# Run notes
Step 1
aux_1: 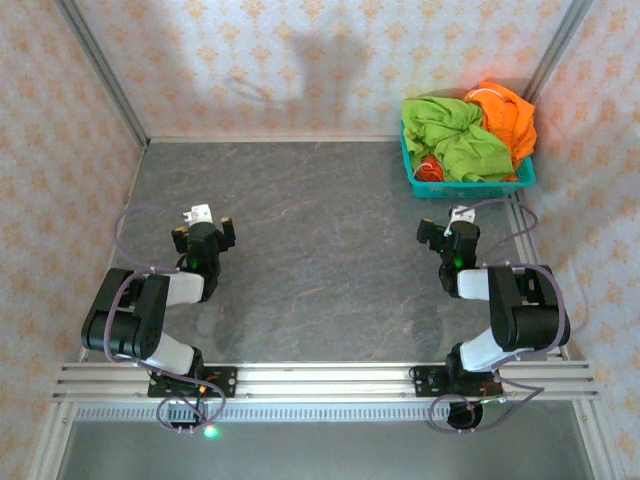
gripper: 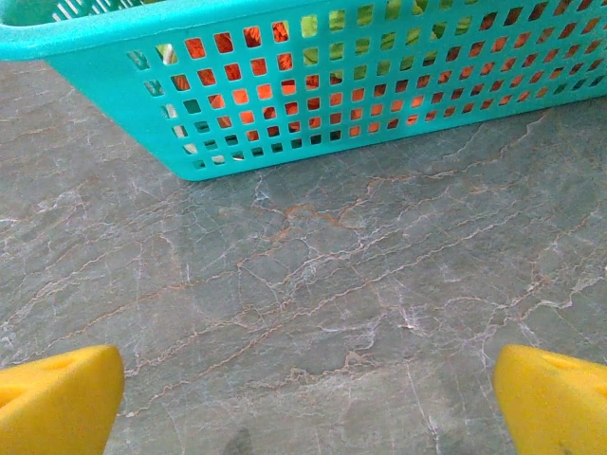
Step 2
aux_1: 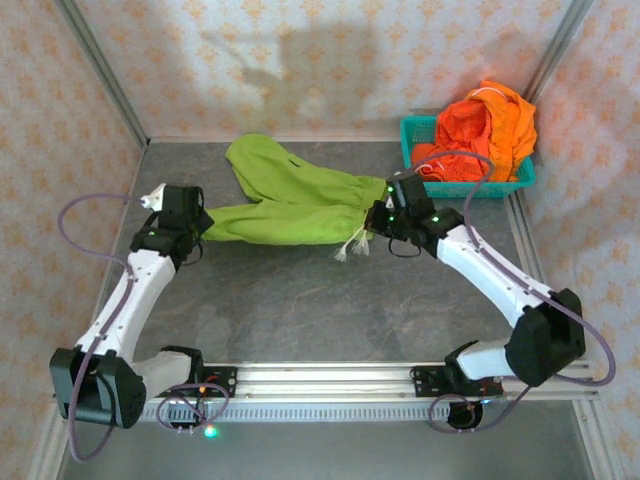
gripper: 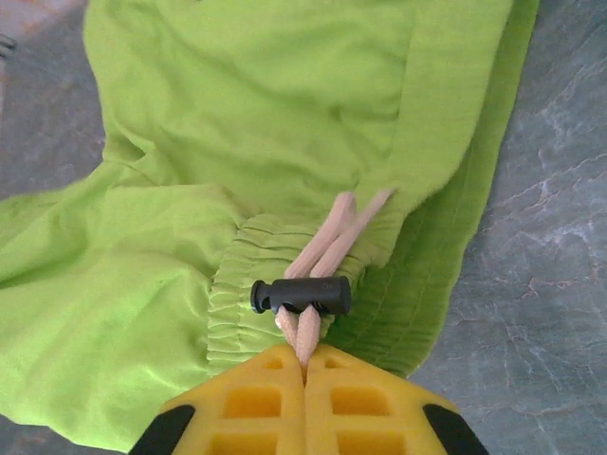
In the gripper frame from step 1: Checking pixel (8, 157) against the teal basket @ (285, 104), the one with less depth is the teal basket @ (285, 104).
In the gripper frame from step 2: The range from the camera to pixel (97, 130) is 0.46 metres.
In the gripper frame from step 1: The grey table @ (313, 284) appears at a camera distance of 0.17 metres.
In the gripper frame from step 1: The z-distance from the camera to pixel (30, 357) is 0.16 metres.
